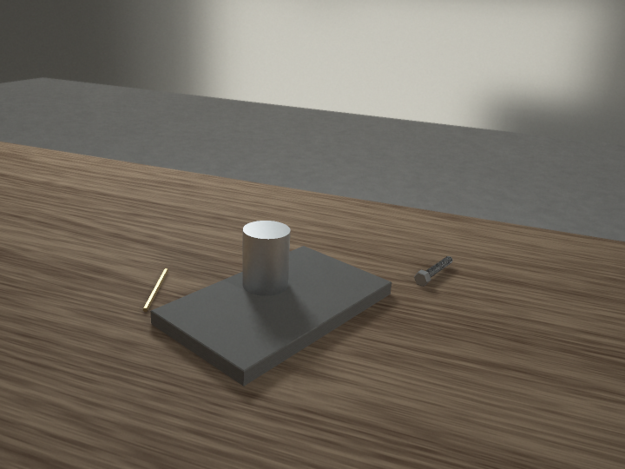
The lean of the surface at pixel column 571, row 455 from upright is 90°.
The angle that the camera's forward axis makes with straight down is 67°.
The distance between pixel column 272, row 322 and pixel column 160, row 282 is 9 centimeters.
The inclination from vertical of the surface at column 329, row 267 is 90°.
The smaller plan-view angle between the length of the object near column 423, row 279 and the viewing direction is 38°.
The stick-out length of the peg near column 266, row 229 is 4 centimeters.
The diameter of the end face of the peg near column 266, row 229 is 3 centimeters.
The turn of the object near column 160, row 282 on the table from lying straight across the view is 90°.
